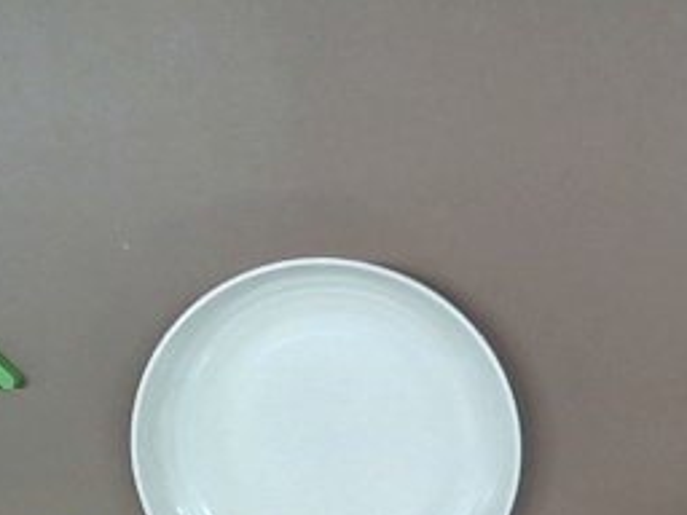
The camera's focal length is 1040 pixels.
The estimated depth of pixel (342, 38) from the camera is 537 mm.
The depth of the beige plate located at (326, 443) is 550 mm.
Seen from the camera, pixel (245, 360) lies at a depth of 552 mm.
